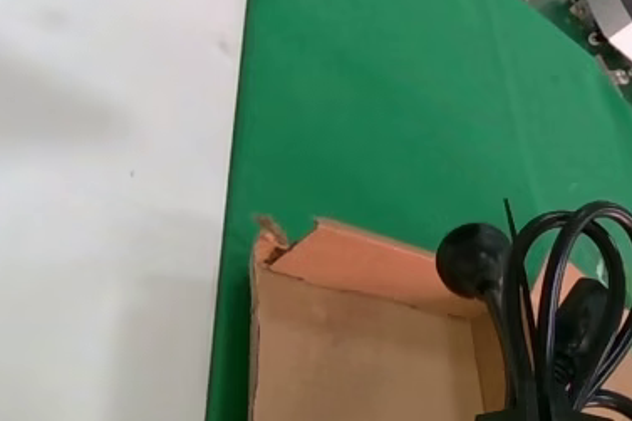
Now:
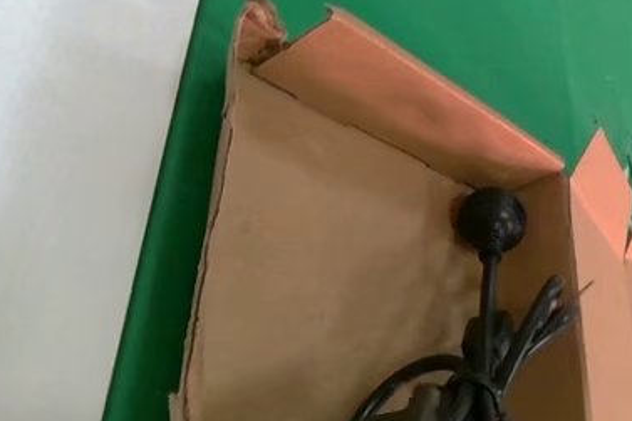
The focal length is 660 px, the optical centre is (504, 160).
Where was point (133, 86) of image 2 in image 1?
[186, 299]
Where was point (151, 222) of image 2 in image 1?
[209, 396]
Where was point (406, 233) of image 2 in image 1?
[401, 366]
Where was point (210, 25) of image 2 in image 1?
[233, 239]
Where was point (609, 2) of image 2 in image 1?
[567, 117]
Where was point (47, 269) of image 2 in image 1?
out of view
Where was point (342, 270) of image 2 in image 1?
[353, 406]
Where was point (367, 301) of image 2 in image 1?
out of view
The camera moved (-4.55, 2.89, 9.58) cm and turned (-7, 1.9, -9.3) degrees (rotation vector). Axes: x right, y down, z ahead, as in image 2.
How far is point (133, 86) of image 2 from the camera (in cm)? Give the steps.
Match in image 1: (186, 299)
Lens distortion: small
Corrected for the turn = (186, 299) rotated by (7, -1.9, 9.3) degrees = (151, 164)
Disparity in y = 164 − 86 = 78 px
Pixels from centre = 164 − 160 = 4 px
Depth = (focal length × move down − pixels from centre × move ahead) ÷ disparity = (660 × 2.89 − 4 × 9.58) ÷ 78 = (1907.4 − 38.32) ÷ 78 = 1869.08 ÷ 78 = 24.0 cm
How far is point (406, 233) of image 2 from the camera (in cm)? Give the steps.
Match in image 1: (401, 366)
Lens distortion: small
Corrected for the turn = (401, 366) rotated by (7, -1.9, 9.3) degrees = (357, 261)
Disparity in x = 357 − 406 = -49 px
Pixels from centre = 357 − 504 = -147 px
Depth = (focal length × move right − pixels from centre × move ahead) ÷ disparity = (660 × (-4.55) − (-147) × 9.58) ÷ (-49) = (-3003 − (-1408.26)) ÷ (-49) = -1594.74 ÷ (-49) = 32.5 cm
